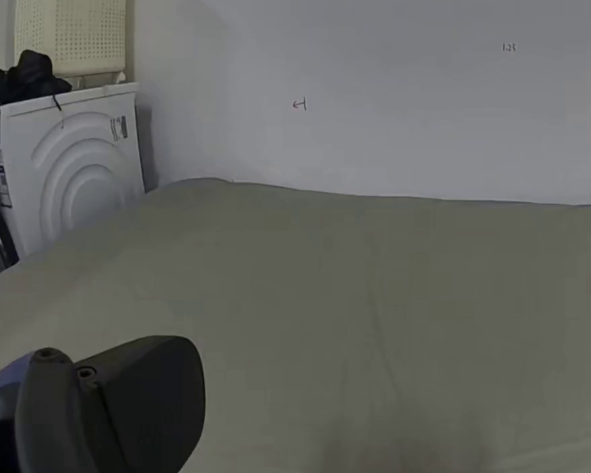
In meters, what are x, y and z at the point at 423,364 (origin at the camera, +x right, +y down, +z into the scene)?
(0.160, 0.176, 0.479)

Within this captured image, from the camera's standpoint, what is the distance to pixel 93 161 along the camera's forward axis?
114.0 cm

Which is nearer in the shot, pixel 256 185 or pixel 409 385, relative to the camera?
pixel 409 385

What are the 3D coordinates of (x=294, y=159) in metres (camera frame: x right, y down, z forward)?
(-0.009, -0.254, 1.266)

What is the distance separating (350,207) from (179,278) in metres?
0.519

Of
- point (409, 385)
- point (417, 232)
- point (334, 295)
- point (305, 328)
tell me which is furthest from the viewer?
point (417, 232)

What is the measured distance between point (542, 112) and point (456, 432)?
980mm

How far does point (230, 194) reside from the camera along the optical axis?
47.65 inches

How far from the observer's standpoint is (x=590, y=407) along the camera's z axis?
34.1 centimetres

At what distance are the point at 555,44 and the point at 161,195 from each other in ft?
4.295

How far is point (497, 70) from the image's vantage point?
922 millimetres

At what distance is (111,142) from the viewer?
47.34 inches

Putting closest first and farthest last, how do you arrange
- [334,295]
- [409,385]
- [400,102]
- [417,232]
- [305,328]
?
[409,385]
[305,328]
[334,295]
[417,232]
[400,102]

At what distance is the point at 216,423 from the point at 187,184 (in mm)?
992

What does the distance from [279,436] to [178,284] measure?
387mm

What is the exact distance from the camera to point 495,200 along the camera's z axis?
1.078 meters

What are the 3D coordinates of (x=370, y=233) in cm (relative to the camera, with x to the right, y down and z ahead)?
(17.4, -0.7, 88.1)

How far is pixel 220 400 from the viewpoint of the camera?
462 mm

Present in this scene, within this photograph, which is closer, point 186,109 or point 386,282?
point 386,282

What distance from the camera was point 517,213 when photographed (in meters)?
0.906

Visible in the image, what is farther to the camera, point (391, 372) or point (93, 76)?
point (93, 76)

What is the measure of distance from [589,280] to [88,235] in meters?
1.145

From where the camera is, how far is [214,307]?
64.7 centimetres
